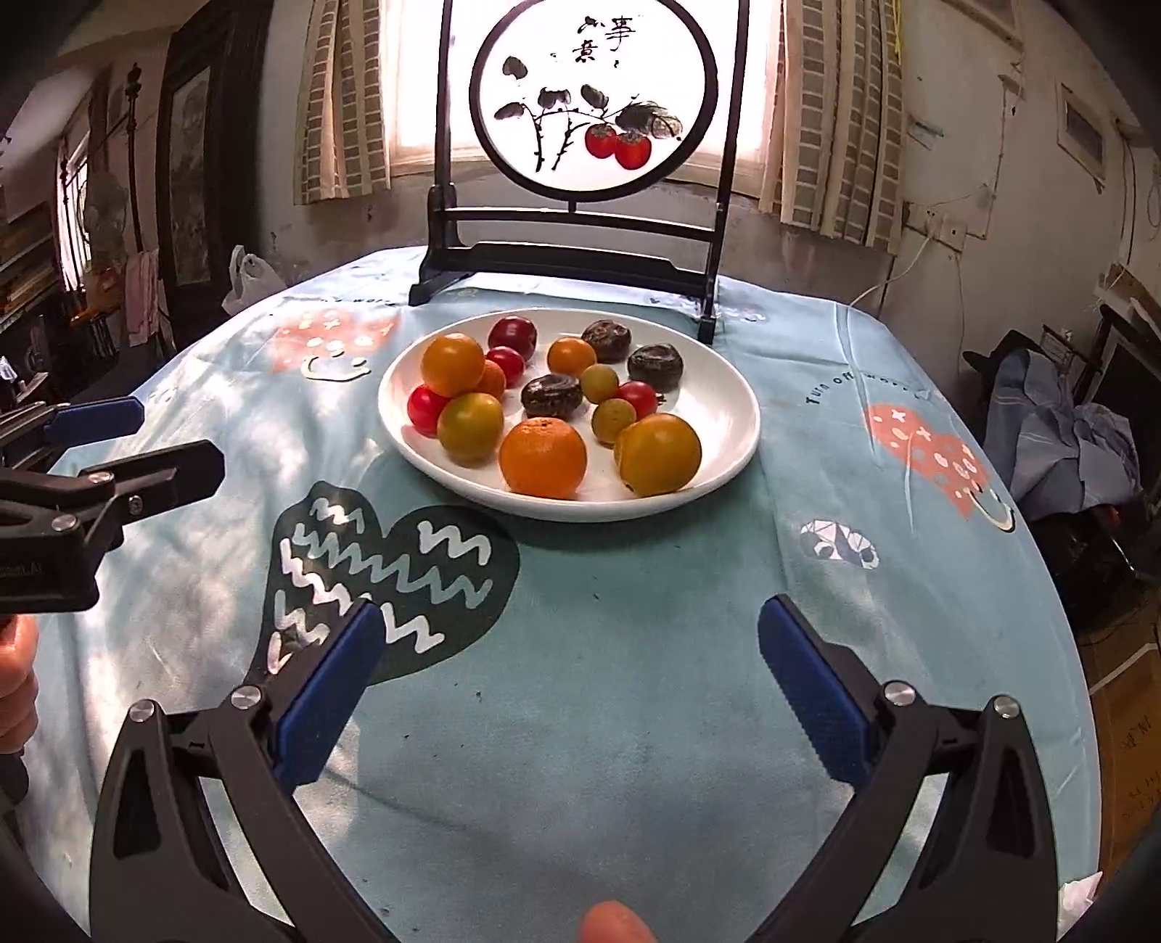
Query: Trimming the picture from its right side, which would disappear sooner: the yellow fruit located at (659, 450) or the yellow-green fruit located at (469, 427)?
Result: the yellow fruit
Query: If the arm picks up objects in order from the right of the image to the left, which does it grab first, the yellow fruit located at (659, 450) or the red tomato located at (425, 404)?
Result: the yellow fruit
